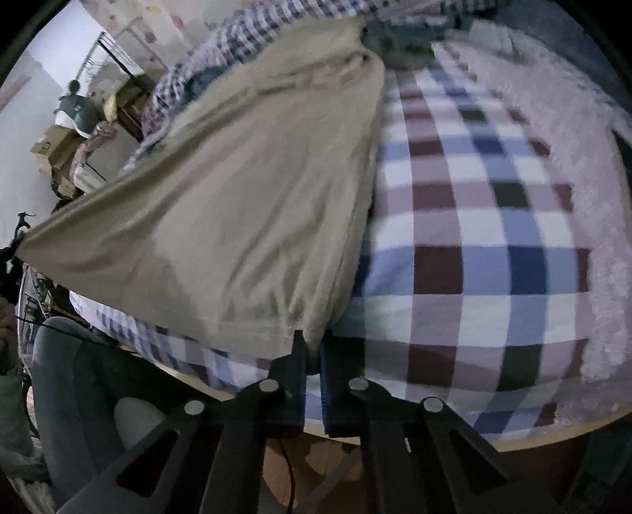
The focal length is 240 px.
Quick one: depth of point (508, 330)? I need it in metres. 0.086
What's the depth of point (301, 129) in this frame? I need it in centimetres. 21.7
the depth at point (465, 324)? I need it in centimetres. 9.8
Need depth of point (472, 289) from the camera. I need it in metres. 0.099
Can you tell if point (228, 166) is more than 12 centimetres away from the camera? Yep
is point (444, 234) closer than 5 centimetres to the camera Nope
